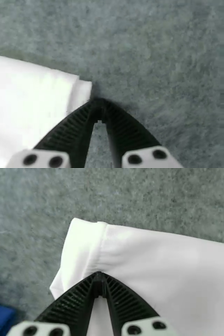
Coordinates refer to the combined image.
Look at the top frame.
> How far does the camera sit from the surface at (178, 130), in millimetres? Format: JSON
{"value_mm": 126}
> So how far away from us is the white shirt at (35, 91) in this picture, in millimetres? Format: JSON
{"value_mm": 112}
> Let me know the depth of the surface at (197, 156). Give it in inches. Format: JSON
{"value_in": 5.3}
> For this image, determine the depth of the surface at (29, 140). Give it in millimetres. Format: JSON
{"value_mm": 122}
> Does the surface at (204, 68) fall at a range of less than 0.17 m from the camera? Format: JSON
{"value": true}
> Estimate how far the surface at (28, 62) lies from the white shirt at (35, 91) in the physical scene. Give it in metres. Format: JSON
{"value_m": 0.021}
